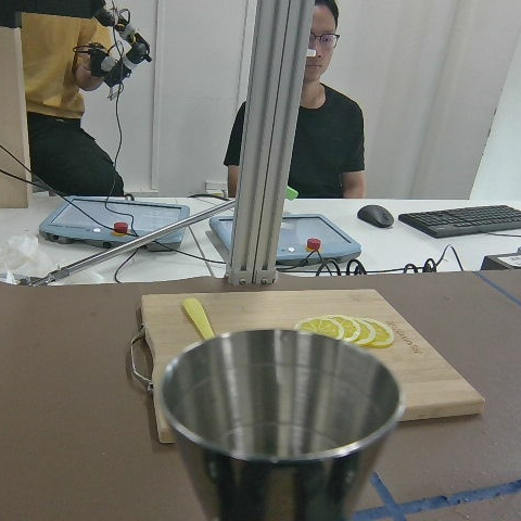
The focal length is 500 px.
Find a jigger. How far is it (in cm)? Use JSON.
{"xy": [280, 417], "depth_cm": 14.1}
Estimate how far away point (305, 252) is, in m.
1.043
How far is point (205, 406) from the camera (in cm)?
12.7
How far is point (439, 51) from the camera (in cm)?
249.5
